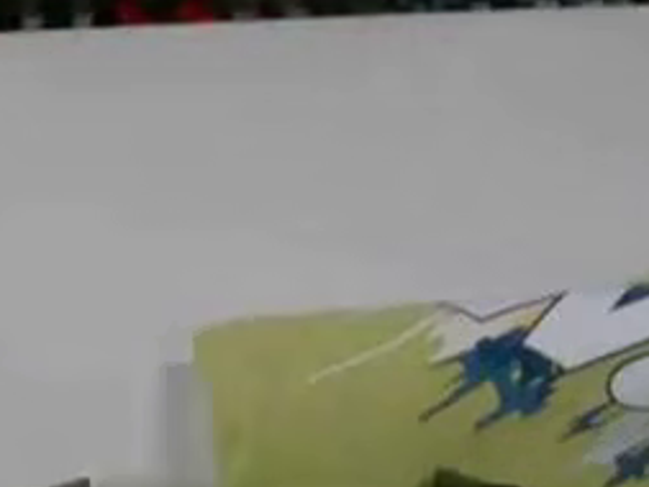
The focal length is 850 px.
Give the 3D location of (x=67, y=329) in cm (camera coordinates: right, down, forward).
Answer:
(-9.0, 3.0, 28.8)

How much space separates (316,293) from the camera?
317 mm

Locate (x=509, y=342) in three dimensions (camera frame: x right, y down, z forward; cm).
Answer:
(5.9, 3.2, 28.3)

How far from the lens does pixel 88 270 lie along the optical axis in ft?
1.041

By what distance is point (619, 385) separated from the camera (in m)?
0.272

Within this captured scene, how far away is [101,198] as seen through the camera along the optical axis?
360 millimetres

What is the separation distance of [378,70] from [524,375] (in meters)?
0.261

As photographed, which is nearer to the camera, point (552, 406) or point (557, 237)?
point (552, 406)

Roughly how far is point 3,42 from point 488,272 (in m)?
0.328

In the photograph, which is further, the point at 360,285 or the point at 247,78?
the point at 247,78

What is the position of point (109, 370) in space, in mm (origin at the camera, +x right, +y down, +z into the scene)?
(-72, 42, 272)

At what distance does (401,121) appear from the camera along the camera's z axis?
443 mm

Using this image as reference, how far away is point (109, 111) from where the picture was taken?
1.407 ft

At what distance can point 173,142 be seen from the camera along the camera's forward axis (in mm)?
406

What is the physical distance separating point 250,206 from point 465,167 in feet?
0.352

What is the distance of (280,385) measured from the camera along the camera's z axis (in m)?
0.263

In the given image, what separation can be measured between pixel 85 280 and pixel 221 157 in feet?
0.357

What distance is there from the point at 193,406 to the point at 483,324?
0.100 meters

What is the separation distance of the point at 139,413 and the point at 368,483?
0.074 m

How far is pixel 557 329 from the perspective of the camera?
11.31 inches

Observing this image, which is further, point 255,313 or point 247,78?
point 247,78

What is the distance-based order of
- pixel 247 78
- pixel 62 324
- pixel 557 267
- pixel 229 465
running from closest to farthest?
pixel 229 465
pixel 62 324
pixel 557 267
pixel 247 78

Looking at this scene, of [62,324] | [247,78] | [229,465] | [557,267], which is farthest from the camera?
[247,78]
